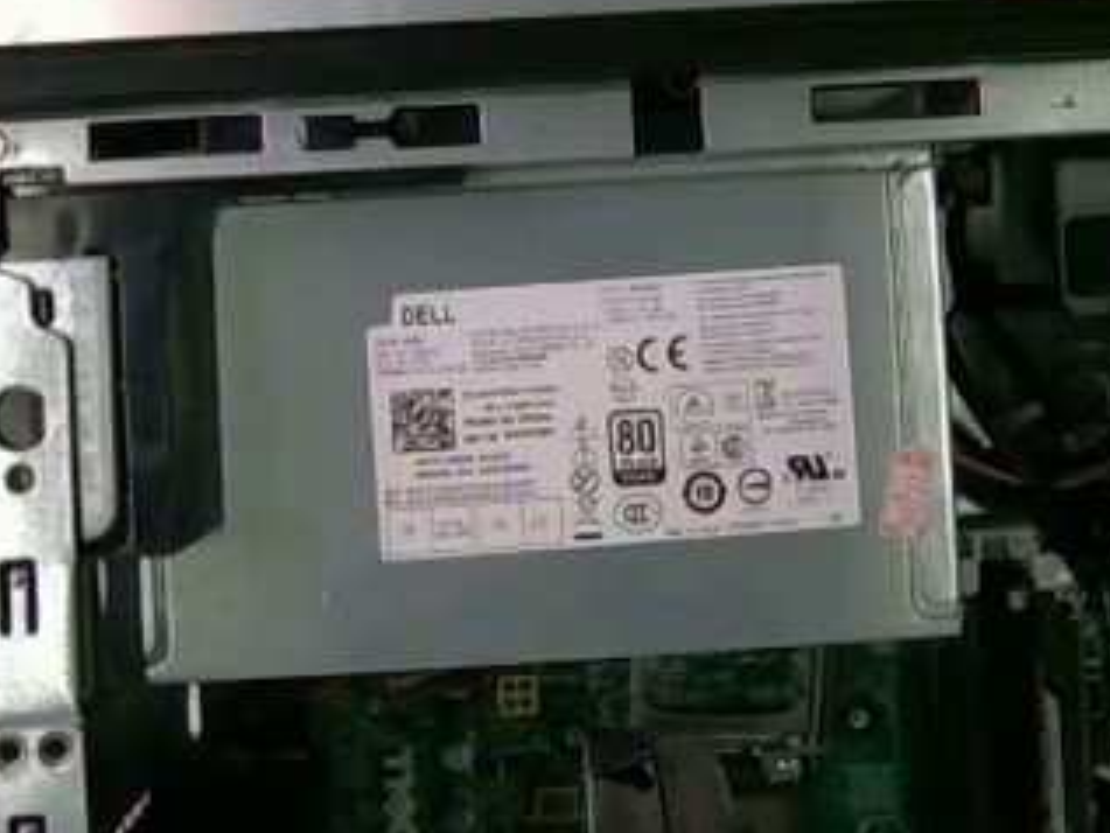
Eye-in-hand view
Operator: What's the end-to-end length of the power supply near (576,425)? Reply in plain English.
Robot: Around 11.6 cm, longest side.
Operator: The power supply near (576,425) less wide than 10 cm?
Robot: Yep
